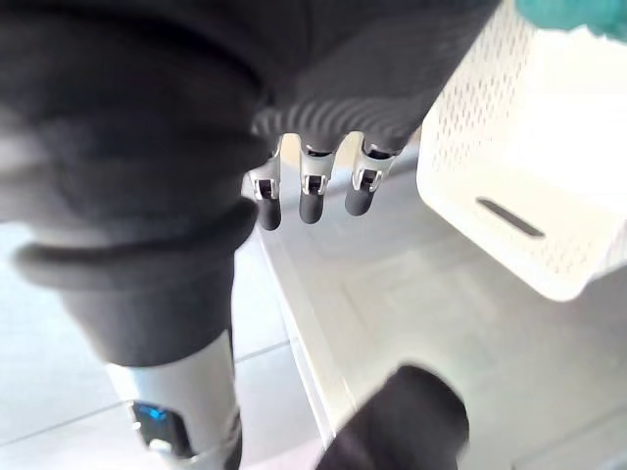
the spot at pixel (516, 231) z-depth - 36 cm
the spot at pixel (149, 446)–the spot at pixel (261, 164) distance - 7 cm
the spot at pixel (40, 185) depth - 4 cm
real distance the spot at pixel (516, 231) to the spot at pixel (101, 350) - 43 cm
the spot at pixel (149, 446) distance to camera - 7 cm
